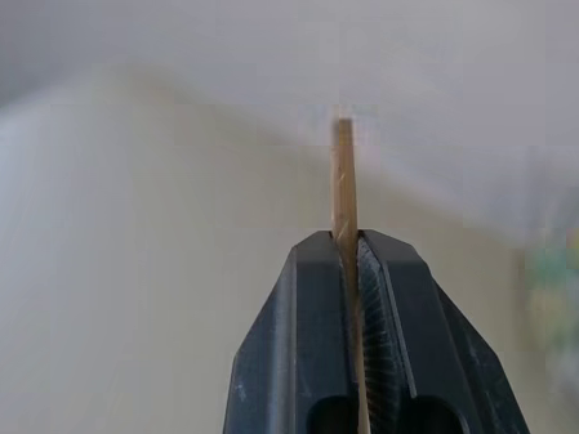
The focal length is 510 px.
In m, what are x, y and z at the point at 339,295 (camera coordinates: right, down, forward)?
(0.007, 0.011, 0.071)

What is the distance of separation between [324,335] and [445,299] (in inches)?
0.81

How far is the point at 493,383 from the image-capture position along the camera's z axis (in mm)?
63

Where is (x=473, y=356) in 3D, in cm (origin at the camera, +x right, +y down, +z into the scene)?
(2.4, 1.8, 6.6)

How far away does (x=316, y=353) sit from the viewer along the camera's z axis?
63 millimetres

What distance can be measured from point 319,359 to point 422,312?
1.6cm

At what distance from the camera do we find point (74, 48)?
0.833 metres

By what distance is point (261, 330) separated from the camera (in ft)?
0.236

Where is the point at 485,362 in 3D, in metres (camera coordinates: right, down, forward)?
(0.025, 0.019, 0.066)

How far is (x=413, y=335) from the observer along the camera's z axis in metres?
0.065

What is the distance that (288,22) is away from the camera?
0.764 metres

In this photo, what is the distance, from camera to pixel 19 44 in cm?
86.0

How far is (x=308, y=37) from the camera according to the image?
0.760 meters

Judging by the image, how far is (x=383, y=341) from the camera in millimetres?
69
